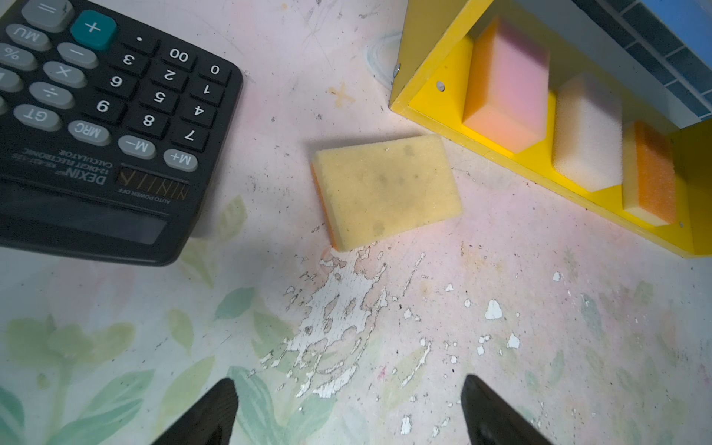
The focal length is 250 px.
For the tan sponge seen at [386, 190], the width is 2.7 in.
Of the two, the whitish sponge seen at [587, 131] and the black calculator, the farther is the whitish sponge.
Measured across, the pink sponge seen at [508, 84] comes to 3.0 in.
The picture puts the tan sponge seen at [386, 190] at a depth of 7.6 in.
